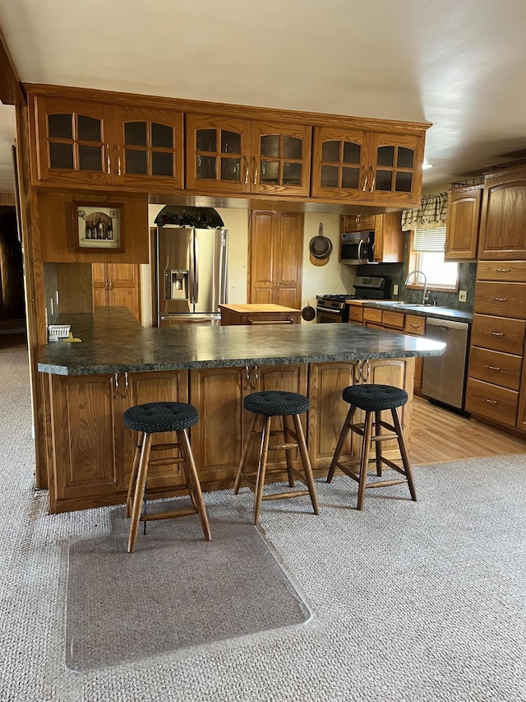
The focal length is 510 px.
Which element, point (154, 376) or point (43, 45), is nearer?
point (43, 45)

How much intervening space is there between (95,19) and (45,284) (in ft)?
5.13

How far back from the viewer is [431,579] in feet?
7.35

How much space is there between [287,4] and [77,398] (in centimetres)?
201

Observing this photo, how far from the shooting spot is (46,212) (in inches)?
114

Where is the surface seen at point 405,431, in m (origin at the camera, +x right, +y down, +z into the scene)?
(0.95, 0.54, 3.39)

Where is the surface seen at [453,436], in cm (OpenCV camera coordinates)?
(156, 70, 417)

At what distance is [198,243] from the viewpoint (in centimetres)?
632

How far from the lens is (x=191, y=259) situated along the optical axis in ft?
20.7

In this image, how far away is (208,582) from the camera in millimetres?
2166

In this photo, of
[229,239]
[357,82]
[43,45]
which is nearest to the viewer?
[43,45]

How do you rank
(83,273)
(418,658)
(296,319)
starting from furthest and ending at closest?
(296,319) → (83,273) → (418,658)

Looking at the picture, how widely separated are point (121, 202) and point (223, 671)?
2.49 meters

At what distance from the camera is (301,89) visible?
2.68 meters

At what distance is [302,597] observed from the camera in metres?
2.08

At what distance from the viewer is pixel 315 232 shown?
23.6ft

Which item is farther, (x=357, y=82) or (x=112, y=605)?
(x=357, y=82)

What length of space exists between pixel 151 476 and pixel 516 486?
2289mm

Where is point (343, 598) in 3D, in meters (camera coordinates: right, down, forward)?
(0.33, 1.01, 2.08)

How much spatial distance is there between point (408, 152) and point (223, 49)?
1577 millimetres

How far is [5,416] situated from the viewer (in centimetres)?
449

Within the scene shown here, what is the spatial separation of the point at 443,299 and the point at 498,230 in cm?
151

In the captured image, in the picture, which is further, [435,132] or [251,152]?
[435,132]
